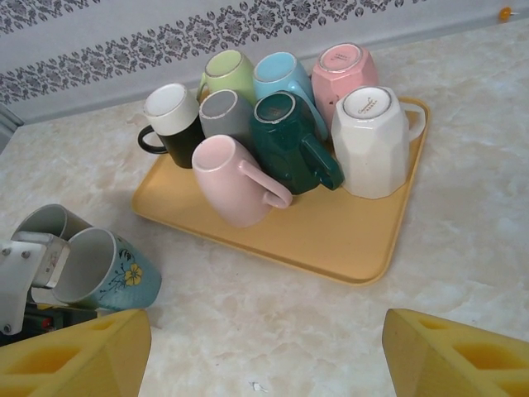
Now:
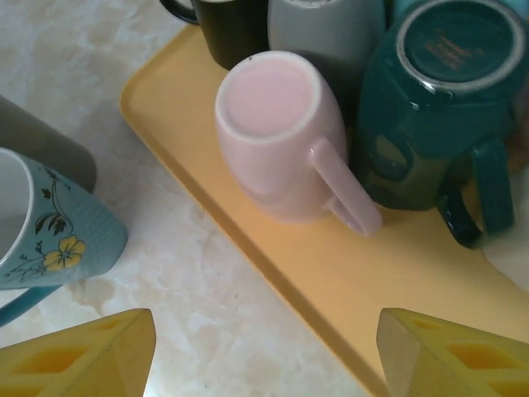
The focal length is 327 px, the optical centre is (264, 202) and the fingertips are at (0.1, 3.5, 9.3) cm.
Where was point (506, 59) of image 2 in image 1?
[292, 106]
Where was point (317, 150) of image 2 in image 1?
[242, 165]
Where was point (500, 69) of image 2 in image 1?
[291, 109]
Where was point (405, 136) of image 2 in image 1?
[275, 145]
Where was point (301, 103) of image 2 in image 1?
[228, 149]
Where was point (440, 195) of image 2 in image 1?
[313, 172]
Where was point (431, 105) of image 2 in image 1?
[275, 129]
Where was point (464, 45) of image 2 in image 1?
[277, 107]
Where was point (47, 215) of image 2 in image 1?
[122, 249]
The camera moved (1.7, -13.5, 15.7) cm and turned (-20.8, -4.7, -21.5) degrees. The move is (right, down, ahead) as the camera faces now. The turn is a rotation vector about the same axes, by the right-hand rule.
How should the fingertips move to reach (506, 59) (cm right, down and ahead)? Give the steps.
Same point in image 1: (292, 106)
Lens distortion: small
Without the rotation = (292, 106) rotated by (20.8, 4.7, 21.5) degrees = (393, -17)
Disparity in x = 393 - 506 = -113 px
Pixels from centre = 393 - 264 = 129 px
Depth = (focal length * move right - pixels from centre * move ahead) / disparity = (327 * 1.7 - 129 * 15.7) / (-113) = (555.9 - 2025.3) / (-113) = -1469.4 / (-113) = 13.0 cm
Right of the camera: about 9.8 cm
Down from the camera: about -5.8 cm
Offset = (right, down, depth) - fingertips = (9.8, -5.8, 13.0) - (0.1, 3.5, 9.3) = (9.7, -9.3, 3.7) cm
If I closed now, would that point be between the fingertips? no
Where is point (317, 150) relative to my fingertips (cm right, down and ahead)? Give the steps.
Same point in image 1: (242, 165)
Lens distortion: small
Without the rotation = (242, 165) rotated by (20.8, 4.7, 21.5) degrees = (308, 35)
Disparity in y = 35 - 150 = -115 px
Pixels from centre = 35 - 202 = -167 px
Depth = (focal length * move down - pixels from centre * move ahead) / disparity = (327 * (-13.5) - (-167) * 15.7) / (-115) = (-4414.5 - (-2621.9)) / (-115) = -1792.6 / (-115) = 15.6 cm
Right of the camera = (x - centre x) * depth / focal length = (317 - 264) * 15.6 / 327 = 2.5 cm
Down from the camera = (y - centre y) * depth / focal length = (150 - 202) * 15.6 / 327 = -2.5 cm
Offset = (right, down, depth) - fingertips = (2.5, -2.5, 15.6) - (0.1, 3.5, 9.3) = (2.4, -6.0, 6.3) cm
If I closed now, would that point be between the fingertips? no
